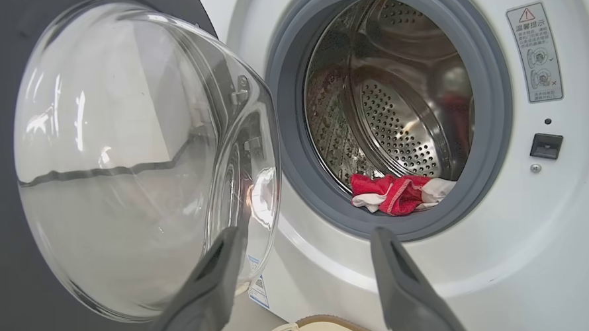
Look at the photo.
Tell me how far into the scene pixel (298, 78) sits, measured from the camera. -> 51.0 cm.
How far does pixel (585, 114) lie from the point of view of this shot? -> 26.0 cm.
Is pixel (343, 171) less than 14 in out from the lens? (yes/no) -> No.
